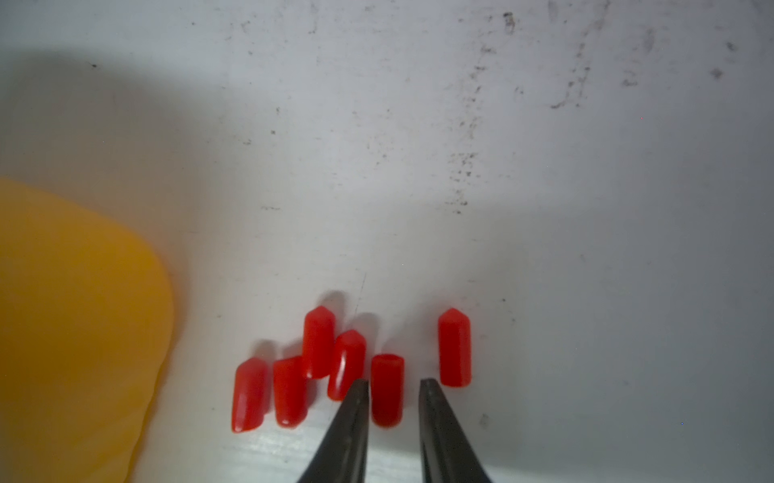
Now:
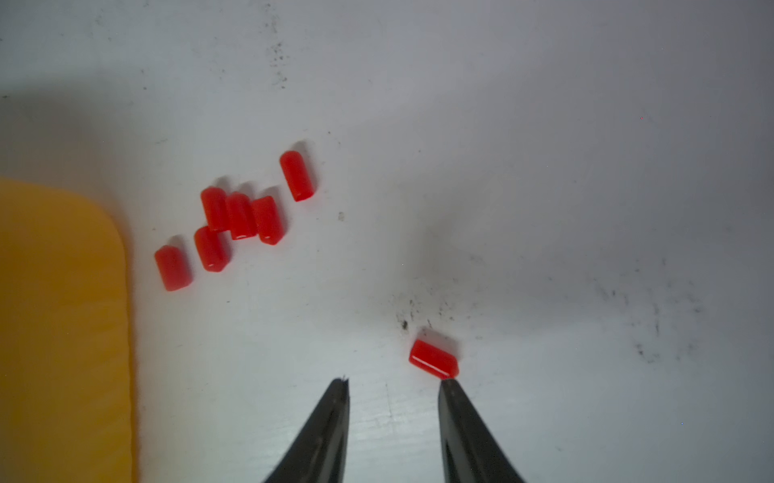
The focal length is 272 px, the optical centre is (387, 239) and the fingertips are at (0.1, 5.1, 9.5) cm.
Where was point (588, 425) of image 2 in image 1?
out of view
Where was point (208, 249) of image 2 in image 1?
[288, 394]
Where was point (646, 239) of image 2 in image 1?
out of view
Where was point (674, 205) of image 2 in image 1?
out of view
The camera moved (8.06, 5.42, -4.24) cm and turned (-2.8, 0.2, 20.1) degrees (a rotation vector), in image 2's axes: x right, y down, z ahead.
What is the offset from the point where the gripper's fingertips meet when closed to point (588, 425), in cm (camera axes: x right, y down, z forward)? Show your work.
Same point in image 1: out of view, so can't triangulate
Estimated depth ≈ 13.3 cm
Right of the camera ≈ 9.9 cm
Down from the camera ≈ 8.5 cm
From the fingertips = (right, down, depth) - fingertips = (9.9, 8.5, 13.3) - (0.1, 5.1, 9.5) = (9.8, 3.4, 3.8) cm
Is that point where the fingertips would close? no
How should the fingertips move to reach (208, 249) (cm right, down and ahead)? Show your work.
Same point in image 1: (288, 394)
Lens distortion: small
Corrected for the turn = (288, 394) rotated by (2.8, -0.2, -20.1) degrees = (345, 401)
Parallax in y = 401 - 249 = 152 px
Pixels from centre = 401 - 239 = 162 px
Depth = (focal length * move down - pixels from centre * move ahead) / parallax = (272 * 5.42 - 162 * (-4.24)) / 152 = (1474.24 - (-686.88)) / 152 = 2161.12 / 152 = 14.2 cm
Right of the camera = (x - centre x) * depth / focal length = (208 - 387) * 14.2 / 272 = -9.3 cm
Down from the camera = (y - centre y) * depth / focal length = (249 - 239) * 14.2 / 272 = 0.5 cm
From the fingertips = (right, down, depth) - fingertips = (-9.3, 0.5, 14.2) - (0.1, 5.1, 9.5) = (-9.4, -4.6, 4.7) cm
Is that point where the fingertips would close? no
